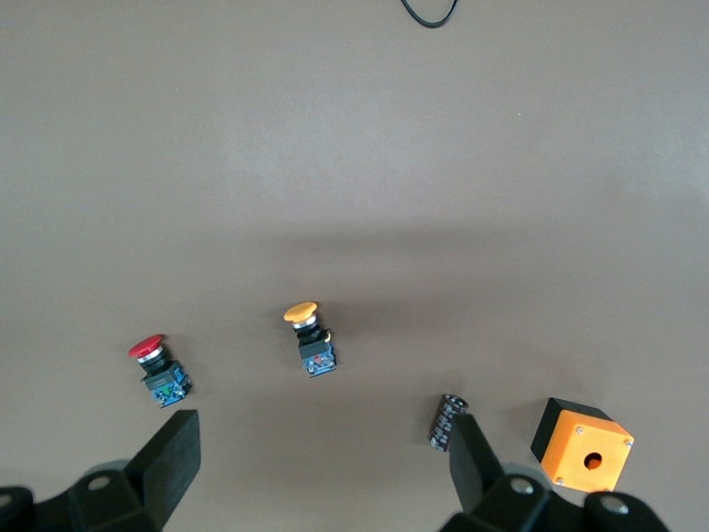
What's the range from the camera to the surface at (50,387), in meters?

Approximately 0.515 meters.

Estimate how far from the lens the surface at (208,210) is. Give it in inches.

18.9 inches or so.

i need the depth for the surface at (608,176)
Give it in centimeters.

Depth: 48.3 centimeters.

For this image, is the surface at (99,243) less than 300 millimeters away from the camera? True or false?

False

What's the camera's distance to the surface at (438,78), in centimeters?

Looks like 45.9 centimeters.

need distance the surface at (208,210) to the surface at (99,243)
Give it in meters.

Close to 0.132 meters.

